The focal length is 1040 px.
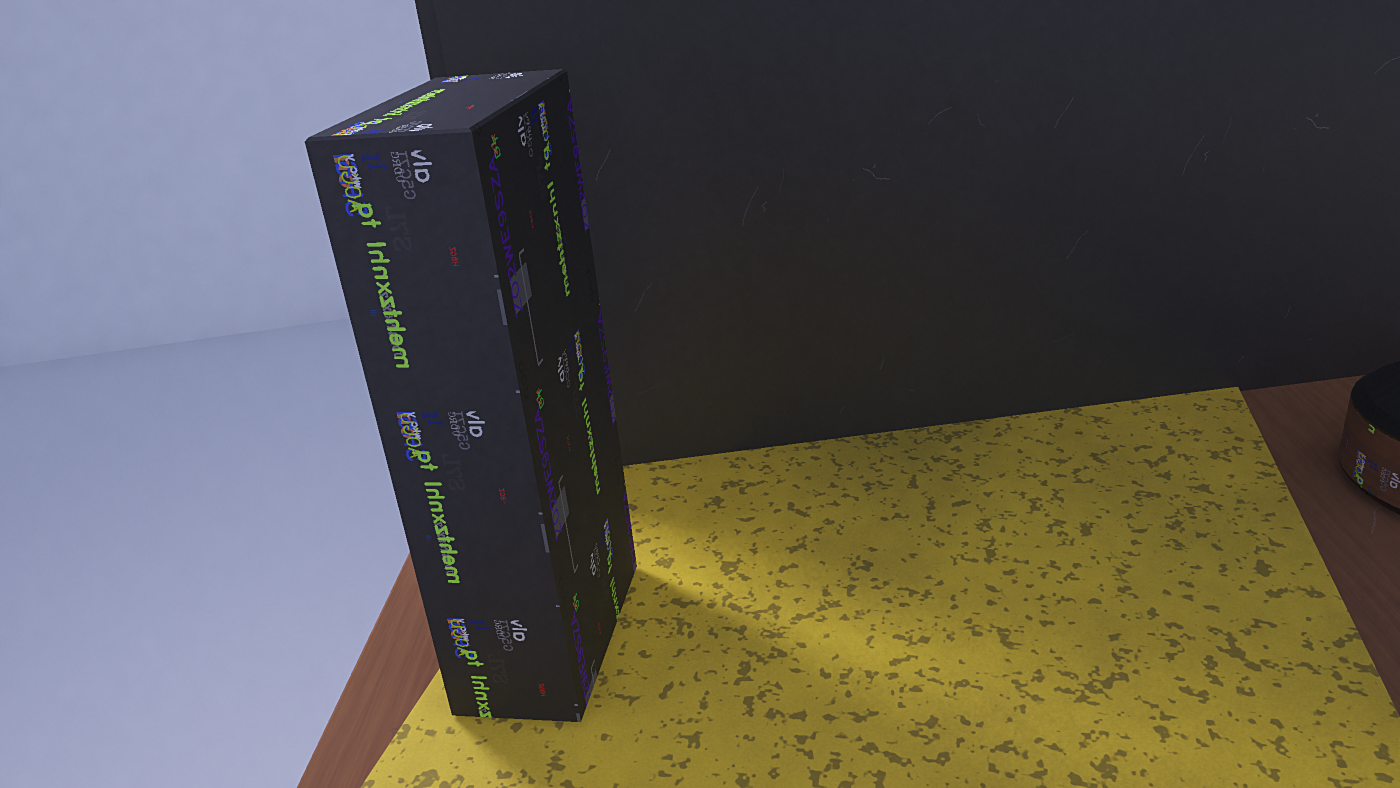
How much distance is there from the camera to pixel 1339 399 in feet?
1.496

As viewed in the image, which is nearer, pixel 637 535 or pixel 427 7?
pixel 427 7

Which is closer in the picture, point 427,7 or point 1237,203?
point 427,7

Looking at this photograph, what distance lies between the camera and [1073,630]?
333 millimetres

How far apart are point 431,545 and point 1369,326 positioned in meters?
0.418

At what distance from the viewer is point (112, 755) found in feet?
5.458

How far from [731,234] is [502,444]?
0.567 ft

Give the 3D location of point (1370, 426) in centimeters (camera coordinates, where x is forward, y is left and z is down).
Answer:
(37.7, -24.4, 1.2)

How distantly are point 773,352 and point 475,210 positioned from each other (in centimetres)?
21.3

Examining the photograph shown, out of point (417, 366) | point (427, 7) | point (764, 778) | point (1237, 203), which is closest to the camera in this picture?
point (417, 366)

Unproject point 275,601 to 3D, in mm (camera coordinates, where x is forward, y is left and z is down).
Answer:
(2003, 821, 401)

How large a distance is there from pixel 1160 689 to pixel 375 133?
26.7cm

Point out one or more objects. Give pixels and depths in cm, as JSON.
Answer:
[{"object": "box", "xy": [487, 378], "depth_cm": 26.5}]

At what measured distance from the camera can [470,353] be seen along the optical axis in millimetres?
263

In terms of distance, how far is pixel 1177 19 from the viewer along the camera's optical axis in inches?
15.56

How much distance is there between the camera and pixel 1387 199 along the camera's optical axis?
43.7 centimetres

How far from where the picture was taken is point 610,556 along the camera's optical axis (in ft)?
1.145

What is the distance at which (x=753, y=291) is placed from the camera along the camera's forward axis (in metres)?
0.426
